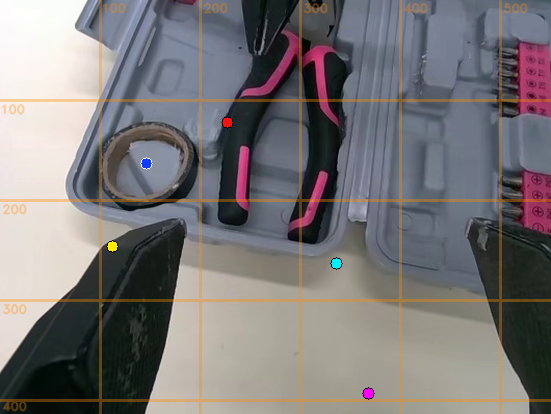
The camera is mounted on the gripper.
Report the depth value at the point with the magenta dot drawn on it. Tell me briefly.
Around 16.5 cm.
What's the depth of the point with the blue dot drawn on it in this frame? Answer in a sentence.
I'd say 18.6 cm.
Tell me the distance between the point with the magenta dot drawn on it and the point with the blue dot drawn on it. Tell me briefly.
Best guess: 13.6 cm.
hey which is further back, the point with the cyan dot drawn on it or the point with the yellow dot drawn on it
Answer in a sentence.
Farther: the point with the cyan dot drawn on it
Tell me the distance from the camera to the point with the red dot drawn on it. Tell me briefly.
Maybe 18.7 cm.
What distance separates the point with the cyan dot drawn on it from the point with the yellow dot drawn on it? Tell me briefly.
11.8 cm or so.
